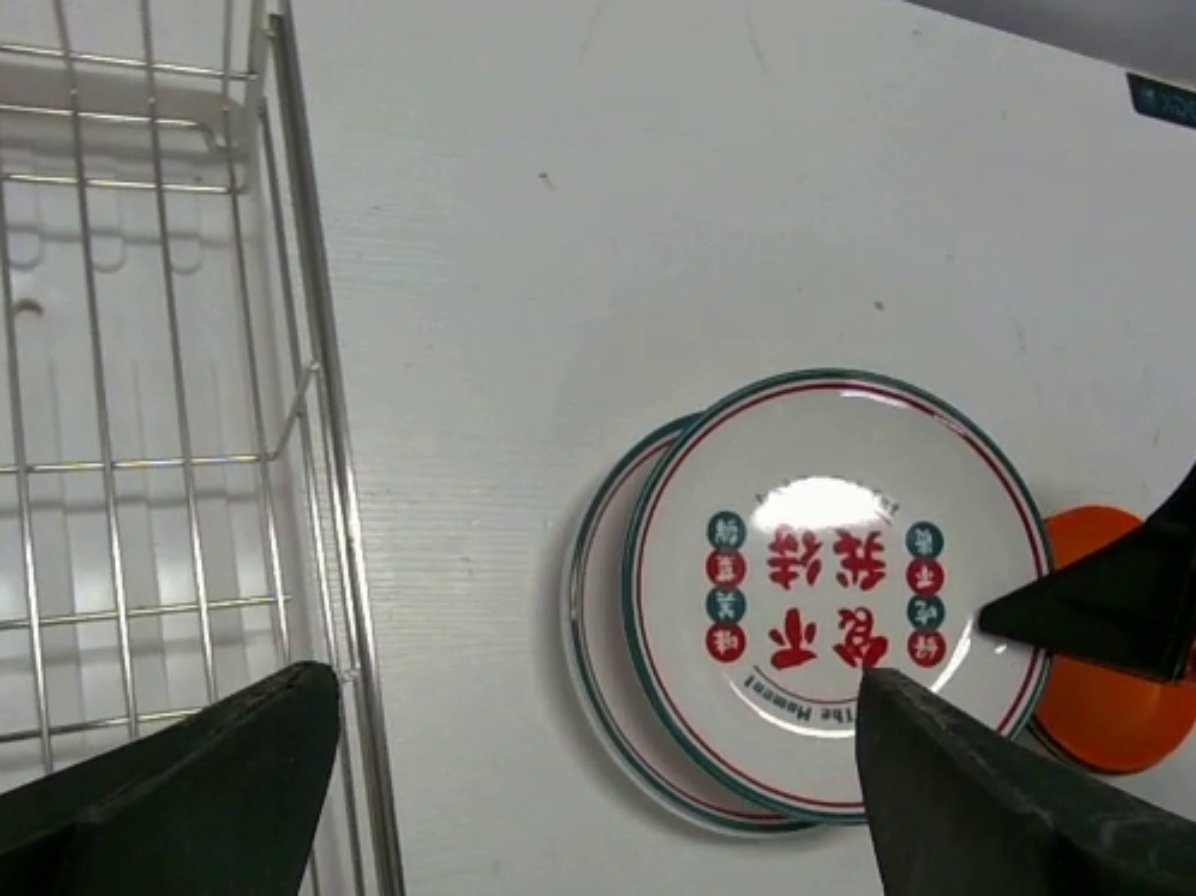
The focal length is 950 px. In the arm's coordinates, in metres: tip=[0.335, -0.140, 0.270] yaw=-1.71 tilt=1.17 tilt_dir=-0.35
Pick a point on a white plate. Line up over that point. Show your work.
White plate: pixel (827, 529)
Going straight down, the gripper lands at: (332, 761)
Gap right in the image ≈ 0.201 m
Gap up in the image ≈ 0.106 m
Image right, in the arm's axes = (cos(yaw), sin(yaw)) = (cos(-1.71), sin(-1.71)) = (-0.139, -0.990)
Image up, in the arm's axes = (-sin(yaw), cos(yaw)) = (0.990, -0.139)
Move = gap right × image right + gap up × image up = 0.201 × (-0.139, -0.990) + 0.106 × (0.990, -0.139) = (0.077, -0.214) m
Target = tip + move = (0.335, -0.140) + (0.077, -0.214) = (0.412, -0.354) m
Distance to move = √(0.077² + (-0.214)²) = 0.227 m
Lined up to begin with (within 0.02 m)? 0.227 ≥ 0.02, so no
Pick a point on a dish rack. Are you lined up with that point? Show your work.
Dish rack: pixel (118, 534)
Going straight down, the gripper lands at: (332, 761)
Gap right in the image ≈ -0.085 m
Gap up in the image ≈ 0.081 m
Image right, in the arm's axes = (cos(yaw), sin(yaw)) = (cos(-1.71), sin(-1.71)) = (-0.139, -0.990)
Image up, in the arm's axes = (-sin(yaw), cos(yaw)) = (0.990, -0.139)
Move = gap right × image right + gap up × image up = -0.085 × (-0.139, -0.990) + 0.081 × (0.990, -0.139) = (0.092, 0.073) m
Target = tip + move = (0.335, -0.140) + (0.092, 0.073) = (0.427, -0.067) m
Distance to move = √(0.092² + 0.073²) = 0.117 m
Lined up (within 0.02 m)? 0.117 ≥ 0.02, so no
